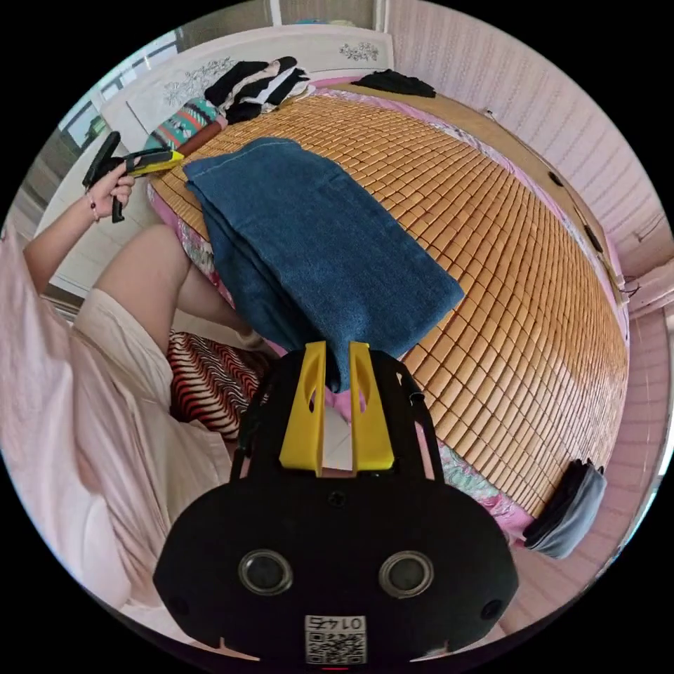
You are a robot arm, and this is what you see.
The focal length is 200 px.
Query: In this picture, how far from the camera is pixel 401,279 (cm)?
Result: Pixel 401,279 sits about 23.3 cm away.
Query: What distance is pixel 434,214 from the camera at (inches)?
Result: Somewhere near 11.8 in.
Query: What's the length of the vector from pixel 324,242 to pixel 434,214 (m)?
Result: Close to 0.240 m.
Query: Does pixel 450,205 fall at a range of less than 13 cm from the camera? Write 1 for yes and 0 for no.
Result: 0
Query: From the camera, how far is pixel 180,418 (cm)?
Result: Maybe 24.9 cm.
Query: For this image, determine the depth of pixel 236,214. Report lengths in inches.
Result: Its depth is about 9.8 in.
